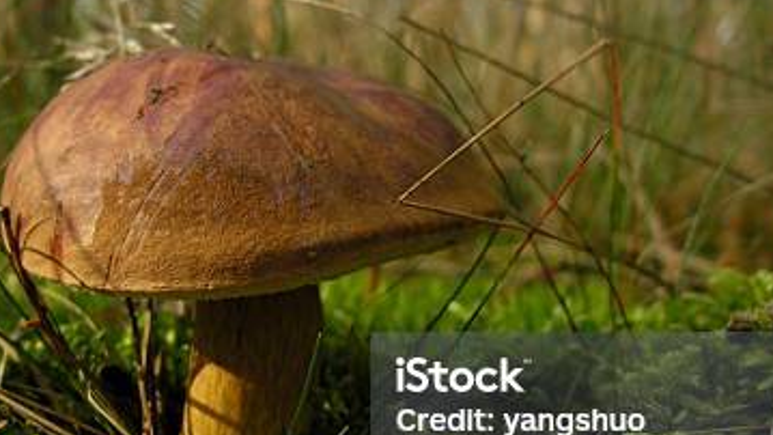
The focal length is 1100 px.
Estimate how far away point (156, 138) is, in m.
0.177
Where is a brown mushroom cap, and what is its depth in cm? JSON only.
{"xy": [229, 175], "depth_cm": 17.1}
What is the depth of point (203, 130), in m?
0.176
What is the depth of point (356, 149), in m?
0.178
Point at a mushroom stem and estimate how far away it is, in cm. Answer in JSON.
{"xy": [246, 382], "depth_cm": 20.0}
